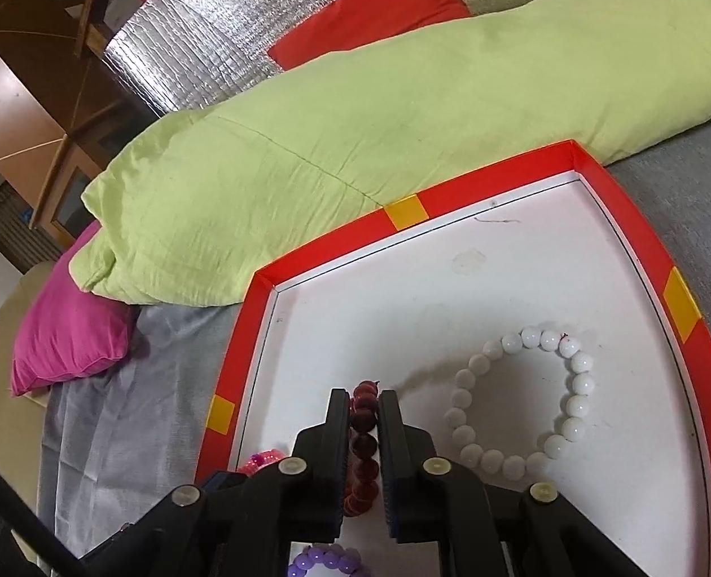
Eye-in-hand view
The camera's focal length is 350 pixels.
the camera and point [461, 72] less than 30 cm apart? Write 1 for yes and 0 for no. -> 1
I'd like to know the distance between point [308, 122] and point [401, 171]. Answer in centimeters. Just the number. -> 7.9
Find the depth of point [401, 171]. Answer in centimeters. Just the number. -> 23.1
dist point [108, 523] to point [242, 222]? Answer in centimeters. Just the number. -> 37.8
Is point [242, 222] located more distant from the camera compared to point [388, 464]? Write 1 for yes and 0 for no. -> 1
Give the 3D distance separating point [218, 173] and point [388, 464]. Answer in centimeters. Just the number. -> 26.5
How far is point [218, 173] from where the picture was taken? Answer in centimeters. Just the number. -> 26.6
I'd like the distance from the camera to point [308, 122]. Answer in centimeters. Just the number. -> 23.7
